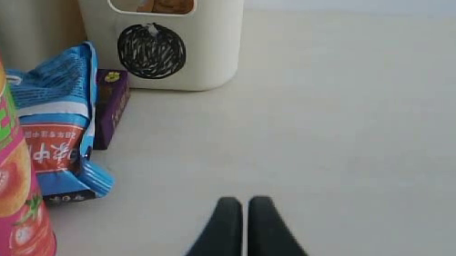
How far must I push the gripper forward so the fingertips line up with the dark purple carton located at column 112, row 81? Use a full sentence.
Only counting the approach direction, the dark purple carton is forward of the fingertip plane by 0.313 meters.

How far is the tall pink chip can from me, looking through this camera? Use a full sentence.
In this image, the depth of the tall pink chip can is roughly 0.252 meters.

In the image from the wrist camera, what shift lines the gripper up on the tall pink chip can? Use a full sentence.
For the TCP to aim directly at the tall pink chip can, the required in-plane correction is 0.133 meters to the left and 0.088 meters down.

How far across, left or right, is the dark purple carton from the jaws? Use a full sentence.
The side offset from the fingertips to the dark purple carton works out to 0.129 meters to the left.

